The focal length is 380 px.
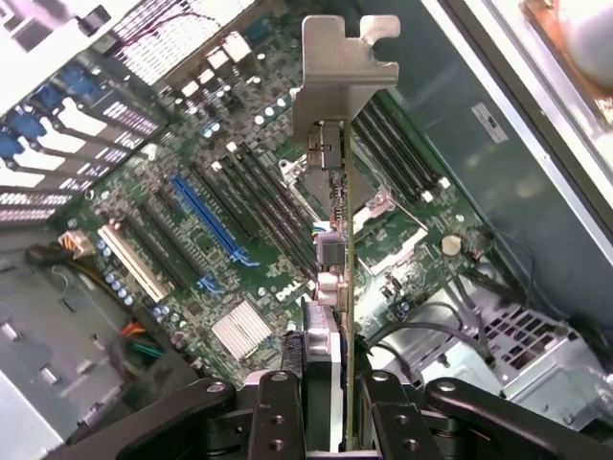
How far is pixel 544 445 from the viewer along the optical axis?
0.251 ft

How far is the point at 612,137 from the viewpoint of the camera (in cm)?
38.5

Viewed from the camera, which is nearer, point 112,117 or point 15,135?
point 15,135

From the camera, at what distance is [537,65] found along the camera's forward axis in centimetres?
37.9

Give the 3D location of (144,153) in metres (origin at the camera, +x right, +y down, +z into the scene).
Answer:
(-0.153, -0.076, 0.355)

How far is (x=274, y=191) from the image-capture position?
35.7 centimetres

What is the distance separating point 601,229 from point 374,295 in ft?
0.635

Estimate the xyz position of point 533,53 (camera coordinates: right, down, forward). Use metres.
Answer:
(0.231, -0.184, 0.378)

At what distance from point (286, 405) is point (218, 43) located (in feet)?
1.037

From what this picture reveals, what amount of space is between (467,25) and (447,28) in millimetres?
11

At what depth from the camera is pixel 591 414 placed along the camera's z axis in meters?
0.298

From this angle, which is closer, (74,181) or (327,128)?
(327,128)

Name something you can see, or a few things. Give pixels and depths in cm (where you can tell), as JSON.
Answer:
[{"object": "gpu", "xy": [336, 239]}, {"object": "green motherboard", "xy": [220, 239], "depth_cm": 35.1}]

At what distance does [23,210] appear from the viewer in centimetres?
30.1

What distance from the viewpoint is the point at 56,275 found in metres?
0.314

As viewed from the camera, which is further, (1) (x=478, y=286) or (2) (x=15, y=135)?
(1) (x=478, y=286)

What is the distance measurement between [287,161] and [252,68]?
3.63 inches

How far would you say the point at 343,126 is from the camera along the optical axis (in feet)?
0.409
